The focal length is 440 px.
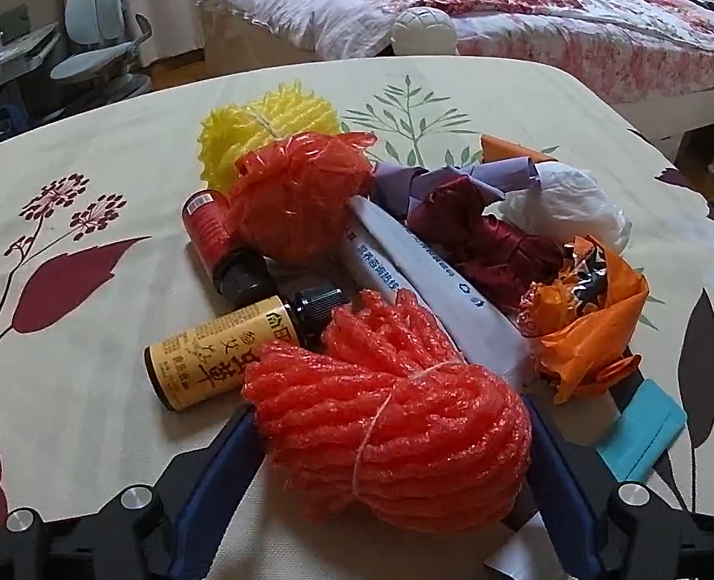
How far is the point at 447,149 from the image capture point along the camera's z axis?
0.254m

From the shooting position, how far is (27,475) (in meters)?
0.122

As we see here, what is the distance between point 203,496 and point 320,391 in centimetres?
3.7

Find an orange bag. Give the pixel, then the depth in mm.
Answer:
[591, 317], 120 mm

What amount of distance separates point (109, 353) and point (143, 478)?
0.195 ft

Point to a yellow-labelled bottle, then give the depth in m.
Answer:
(217, 357), 0.134 m

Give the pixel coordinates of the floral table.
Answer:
(44, 360)

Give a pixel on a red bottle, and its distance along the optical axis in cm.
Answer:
[217, 238], 17.0 cm

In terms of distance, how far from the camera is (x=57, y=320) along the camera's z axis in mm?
174

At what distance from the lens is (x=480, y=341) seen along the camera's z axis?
0.144 meters

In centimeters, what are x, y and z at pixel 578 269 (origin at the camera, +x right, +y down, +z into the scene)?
(7.1, -0.7, 13.0)

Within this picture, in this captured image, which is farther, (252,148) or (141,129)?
(141,129)

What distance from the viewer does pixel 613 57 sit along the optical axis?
759mm

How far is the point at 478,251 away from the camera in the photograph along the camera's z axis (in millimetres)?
164

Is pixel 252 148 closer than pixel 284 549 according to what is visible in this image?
No

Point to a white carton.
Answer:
[426,288]

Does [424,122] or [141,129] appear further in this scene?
[141,129]

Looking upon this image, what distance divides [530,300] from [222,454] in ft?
0.321

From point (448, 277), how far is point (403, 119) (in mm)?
168

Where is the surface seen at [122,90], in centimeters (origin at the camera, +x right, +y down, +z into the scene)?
(-128.2, -107.5, 197.9)

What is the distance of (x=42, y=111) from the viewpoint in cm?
201.5

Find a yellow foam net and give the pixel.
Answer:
(267, 122)

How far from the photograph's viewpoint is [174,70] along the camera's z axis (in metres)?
2.342
